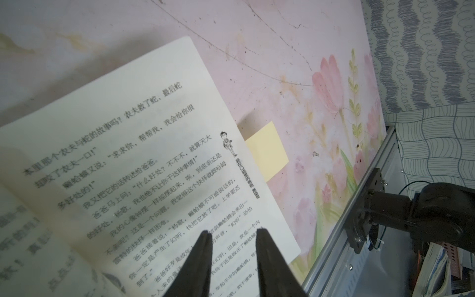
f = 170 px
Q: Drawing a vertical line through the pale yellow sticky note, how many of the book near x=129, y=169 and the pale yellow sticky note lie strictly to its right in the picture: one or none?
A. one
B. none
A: B
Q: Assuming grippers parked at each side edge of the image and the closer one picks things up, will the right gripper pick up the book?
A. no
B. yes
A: A
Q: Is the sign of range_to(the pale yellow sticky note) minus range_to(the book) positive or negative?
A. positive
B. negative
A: A
